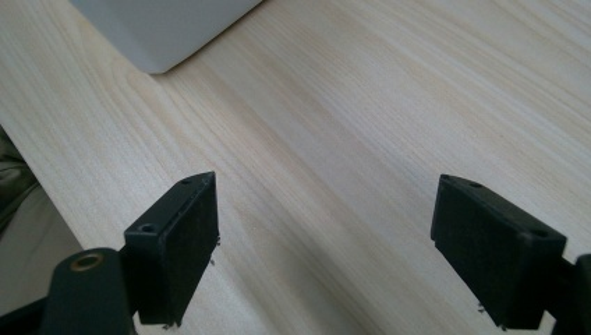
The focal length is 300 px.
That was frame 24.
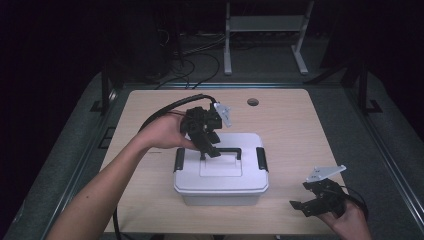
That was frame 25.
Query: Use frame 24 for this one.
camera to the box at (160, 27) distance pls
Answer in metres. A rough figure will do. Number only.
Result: 0.14
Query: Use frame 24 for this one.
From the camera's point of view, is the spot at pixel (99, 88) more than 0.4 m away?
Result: Nope
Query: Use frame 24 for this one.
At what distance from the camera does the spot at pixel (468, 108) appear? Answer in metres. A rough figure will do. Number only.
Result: 0.16
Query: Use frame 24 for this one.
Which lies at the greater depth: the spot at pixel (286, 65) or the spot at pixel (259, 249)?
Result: spot at pixel (286, 65)
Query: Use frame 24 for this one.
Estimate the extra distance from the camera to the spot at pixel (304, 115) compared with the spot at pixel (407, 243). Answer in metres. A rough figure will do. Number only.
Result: 0.02
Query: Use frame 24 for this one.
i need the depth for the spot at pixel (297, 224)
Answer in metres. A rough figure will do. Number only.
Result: 0.14
